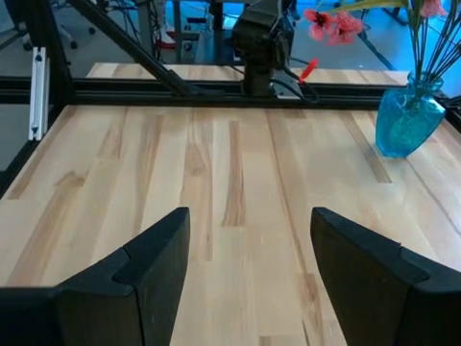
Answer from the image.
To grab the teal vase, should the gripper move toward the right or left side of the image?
Right.
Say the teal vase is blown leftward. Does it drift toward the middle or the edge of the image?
The middle.
